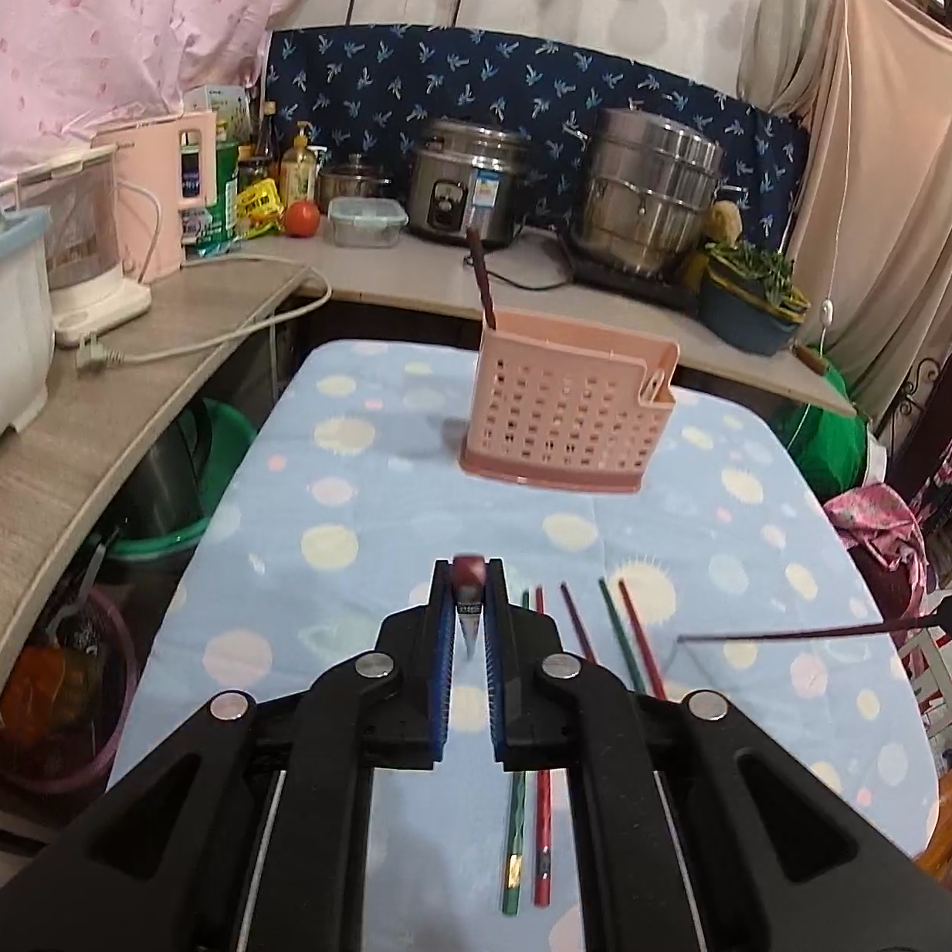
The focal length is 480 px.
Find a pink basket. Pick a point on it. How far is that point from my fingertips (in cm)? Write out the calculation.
Where the fingertips would meet: at (467, 572), depth ≈ 13.1 cm
Pink basket: at (572, 403), depth ≈ 39.5 cm
Ahead = object depth - fingertip depth = 39.5 - 13.1 = 26.4 cm
Right of the fingertips ≈ 8.8 cm
Down from the fingertips ≈ -7.3 cm
Total distance = √(ahead² + right² + down²) = √(26.4² + 8.8² + (-7.3)²) = 28.8 cm
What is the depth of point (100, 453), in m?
0.291
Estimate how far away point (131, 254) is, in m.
0.500
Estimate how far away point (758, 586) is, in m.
0.377
